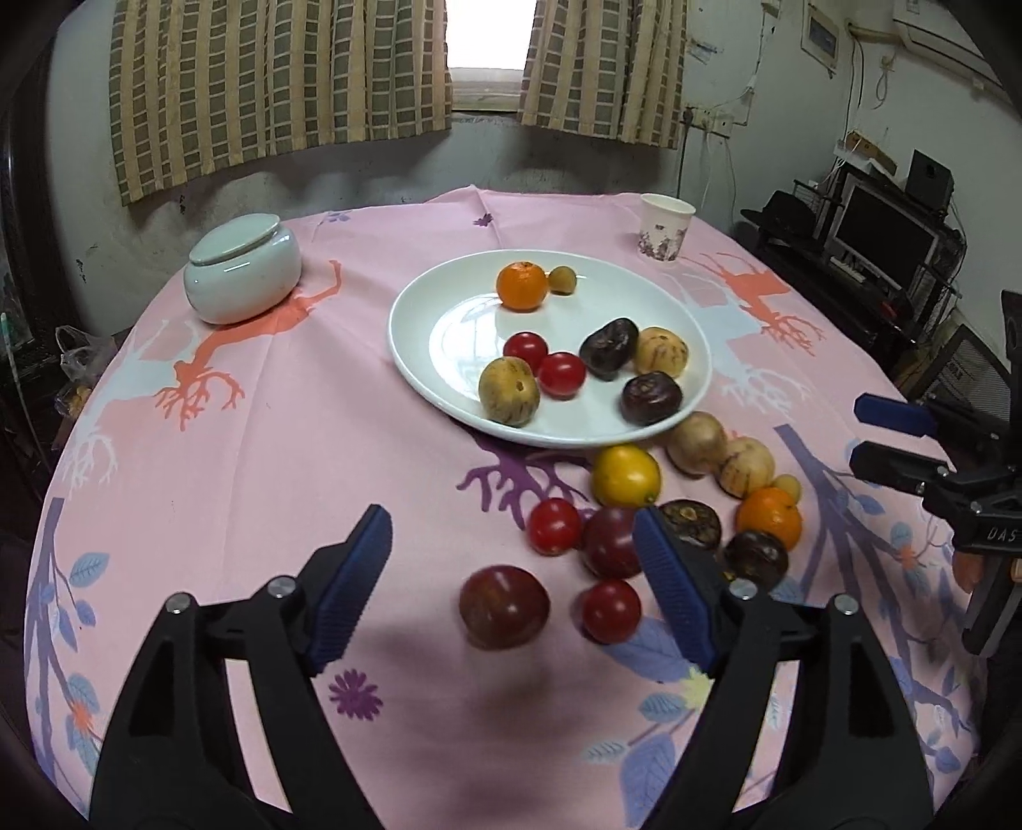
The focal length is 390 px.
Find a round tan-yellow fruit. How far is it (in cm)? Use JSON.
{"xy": [509, 393], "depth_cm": 23.0}
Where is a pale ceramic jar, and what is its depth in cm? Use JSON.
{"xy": [246, 264], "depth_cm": 29.5}
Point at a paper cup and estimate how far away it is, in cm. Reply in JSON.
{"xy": [665, 223], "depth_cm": 41.3}
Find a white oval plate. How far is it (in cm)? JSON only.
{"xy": [448, 324], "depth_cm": 32.4}
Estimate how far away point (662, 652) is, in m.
0.160
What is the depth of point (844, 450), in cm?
25.6
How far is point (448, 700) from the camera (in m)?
0.141
